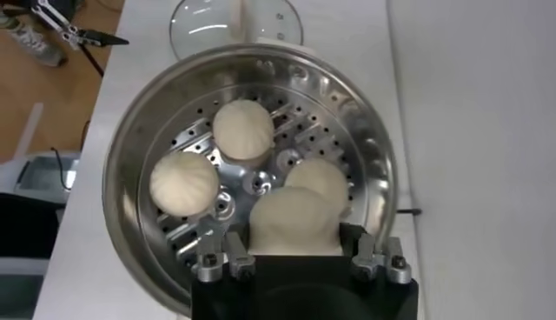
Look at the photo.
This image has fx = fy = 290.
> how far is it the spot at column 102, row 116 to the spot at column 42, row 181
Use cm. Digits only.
75
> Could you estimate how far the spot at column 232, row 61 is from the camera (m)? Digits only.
0.36
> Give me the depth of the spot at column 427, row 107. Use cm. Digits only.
50
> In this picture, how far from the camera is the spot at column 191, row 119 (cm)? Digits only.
38
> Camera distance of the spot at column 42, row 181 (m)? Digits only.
1.04
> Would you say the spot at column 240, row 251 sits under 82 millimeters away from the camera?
no
